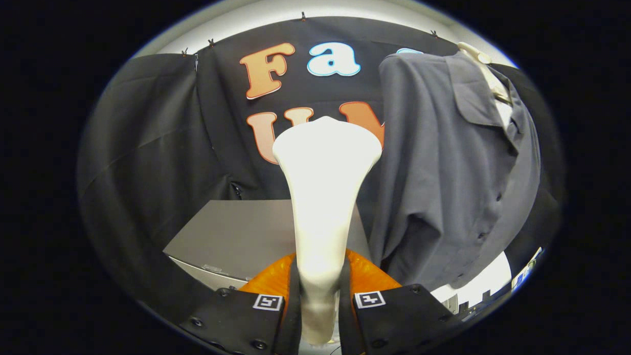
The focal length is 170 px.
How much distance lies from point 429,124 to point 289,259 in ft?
0.678

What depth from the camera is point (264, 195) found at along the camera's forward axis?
110.9 cm

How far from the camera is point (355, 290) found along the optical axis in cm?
7.1

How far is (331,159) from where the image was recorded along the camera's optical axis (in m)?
0.111

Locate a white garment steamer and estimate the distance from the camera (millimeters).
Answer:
(323, 198), 106 millimeters

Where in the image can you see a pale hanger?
(478, 54)

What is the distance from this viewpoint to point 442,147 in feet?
0.509

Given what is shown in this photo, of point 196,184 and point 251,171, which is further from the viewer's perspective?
point 251,171

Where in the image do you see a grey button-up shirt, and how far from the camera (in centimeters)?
(448, 172), 16.0 centimeters

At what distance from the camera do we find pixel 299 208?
0.108m

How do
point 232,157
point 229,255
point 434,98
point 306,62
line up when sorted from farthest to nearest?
1. point 232,157
2. point 306,62
3. point 229,255
4. point 434,98

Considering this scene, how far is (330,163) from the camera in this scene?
110mm

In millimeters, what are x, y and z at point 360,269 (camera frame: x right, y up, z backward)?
(30, -72, -95)

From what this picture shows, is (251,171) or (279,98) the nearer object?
(279,98)

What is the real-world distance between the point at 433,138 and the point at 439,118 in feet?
0.132

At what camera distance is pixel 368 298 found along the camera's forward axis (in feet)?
0.186

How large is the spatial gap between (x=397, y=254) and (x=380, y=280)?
0.212m

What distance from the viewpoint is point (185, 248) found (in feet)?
0.955

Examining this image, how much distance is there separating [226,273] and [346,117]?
82.4 centimetres

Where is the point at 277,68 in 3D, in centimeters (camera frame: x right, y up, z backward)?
(-20.4, 66.0, -68.7)
